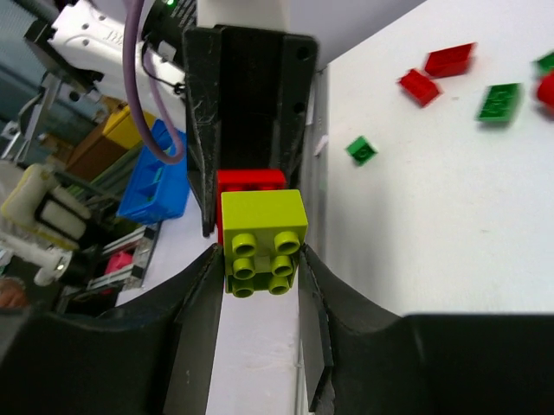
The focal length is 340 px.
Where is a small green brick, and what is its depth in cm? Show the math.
Location: (360, 149)
Edge pixels: (353, 157), (369, 144)
Size in pixels = √((369 − 353)² + (157 − 144)²) = 21 px
True size ≈ 3.0 cm
Depth = focal length × true size / size in pixels = 340 × 3.0 / 21 = 48.6 cm
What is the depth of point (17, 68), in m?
3.550
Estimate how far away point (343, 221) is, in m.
0.493
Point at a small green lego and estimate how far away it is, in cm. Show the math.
Location: (500, 103)
Edge pixels: (485, 96), (515, 108)
Size in pixels = √((515 − 485)² + (108 − 96)²) = 32 px
True size ≈ 3.5 cm
Depth = focal length × true size / size in pixels = 340 × 3.5 / 32 = 37.2 cm
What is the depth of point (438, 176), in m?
0.420
